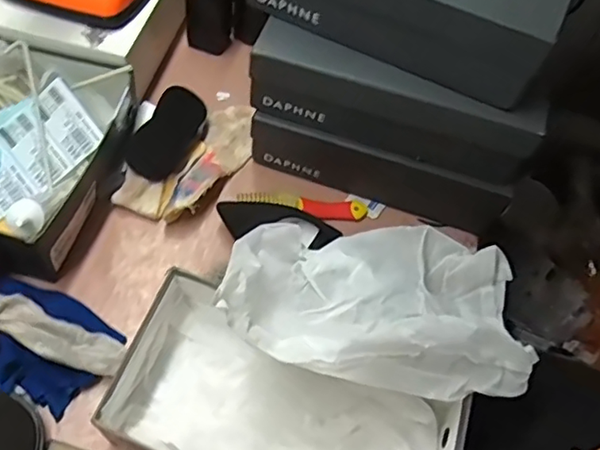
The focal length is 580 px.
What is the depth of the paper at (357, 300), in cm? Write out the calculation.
Endpoints: (218, 287), (538, 357)
Actual size: about 29.5 cm
Apparent size = sqrt((538 - 218)^2 + (357 - 287)^2) = 328 px
Depth = focal length * actual size / apparent size = 580 * 29.5 / 328 = 52.2 cm
